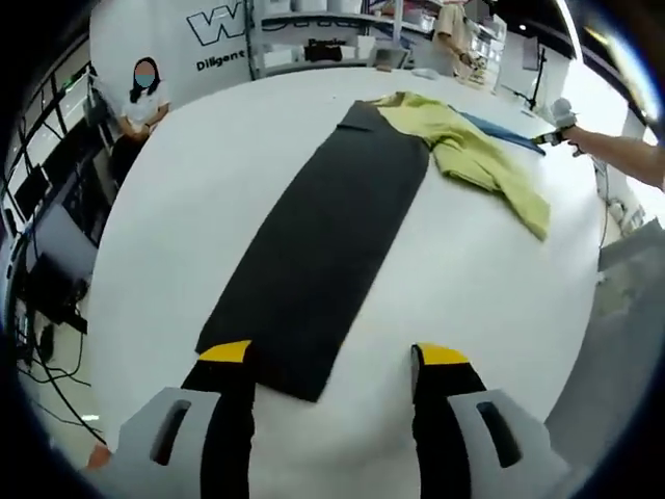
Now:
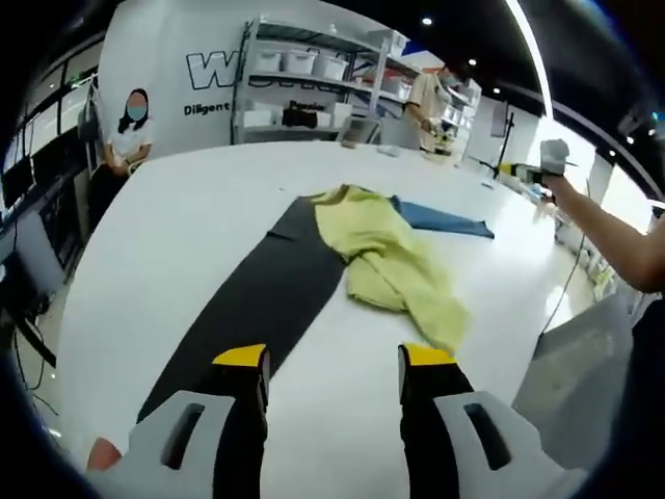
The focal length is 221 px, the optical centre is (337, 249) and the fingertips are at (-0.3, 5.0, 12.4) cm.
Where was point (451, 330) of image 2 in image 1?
[539, 216]
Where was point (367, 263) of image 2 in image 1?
[451, 147]
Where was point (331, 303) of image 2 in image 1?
[428, 180]
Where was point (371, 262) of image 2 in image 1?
[455, 147]
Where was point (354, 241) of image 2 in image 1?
[432, 130]
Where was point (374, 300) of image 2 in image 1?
[470, 178]
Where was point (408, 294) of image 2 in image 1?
[499, 176]
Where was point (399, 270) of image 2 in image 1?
[482, 158]
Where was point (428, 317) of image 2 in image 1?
[519, 200]
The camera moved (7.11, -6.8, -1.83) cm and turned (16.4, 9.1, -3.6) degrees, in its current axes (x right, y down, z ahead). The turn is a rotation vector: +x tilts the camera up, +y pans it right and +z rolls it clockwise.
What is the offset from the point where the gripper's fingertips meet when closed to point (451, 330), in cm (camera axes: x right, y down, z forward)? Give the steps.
Same point in image 1: (539, 216)
Lens distortion: too large to triangulate
Depth ~ 24.2 cm
Right of the camera ~ 14.6 cm
Down from the camera ~ 10.4 cm
Offset = (right, down, depth) - fingertips = (14.6, 10.4, 24.2) - (-0.3, 5.0, 12.4) = (14.9, 5.4, 11.8) cm
If I closed now, would that point be between the fingertips? no
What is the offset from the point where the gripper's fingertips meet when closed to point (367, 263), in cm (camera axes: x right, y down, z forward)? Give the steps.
Same point in image 1: (451, 147)
Lens distortion: too large to triangulate
Depth ~ 30.6 cm
Right of the camera = (x - centre x) * depth / focal length = (367 - 337) * 30.6 / 221 = 4.2 cm
Down from the camera = (y - centre y) * depth / focal length = (263 - 249) * 30.6 / 221 = 1.9 cm
Offset = (right, down, depth) - fingertips = (4.2, 1.9, 30.6) - (-0.3, 5.0, 12.4) = (4.5, -3.1, 18.2) cm
If I closed now, would that point be between the fingertips? no
